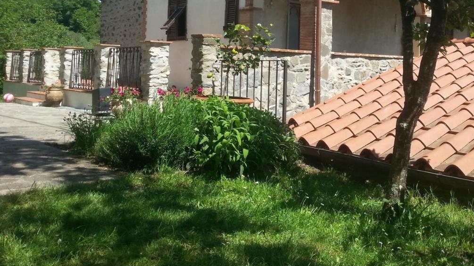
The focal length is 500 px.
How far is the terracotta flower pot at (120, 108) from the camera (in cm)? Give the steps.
Edge pixels: (111, 102), (133, 102)
True size ~ 34.1 cm
Apparent size = 133 - 111 = 22 px
Distance from the camera = focal length * true size / apparent size = 500 * 34.1 / 22 = 775.0 cm
